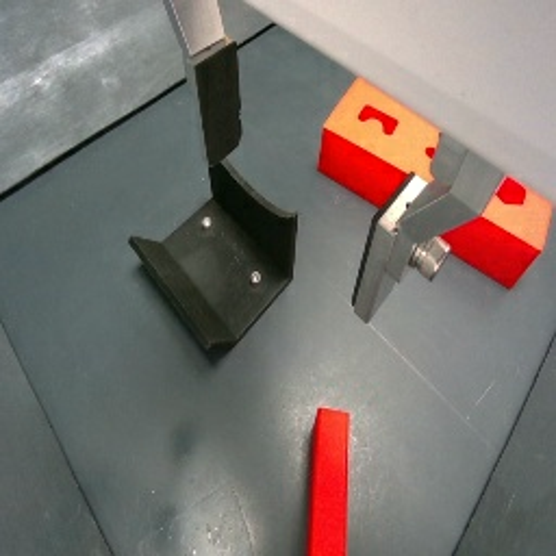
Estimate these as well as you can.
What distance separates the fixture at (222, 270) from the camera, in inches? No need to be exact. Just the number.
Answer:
13
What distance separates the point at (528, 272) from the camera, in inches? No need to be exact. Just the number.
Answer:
14
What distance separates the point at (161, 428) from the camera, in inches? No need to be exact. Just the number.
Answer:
11
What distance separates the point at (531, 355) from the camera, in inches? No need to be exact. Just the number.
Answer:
12
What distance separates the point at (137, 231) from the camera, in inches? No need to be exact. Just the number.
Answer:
15
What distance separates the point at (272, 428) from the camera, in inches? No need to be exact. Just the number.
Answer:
11
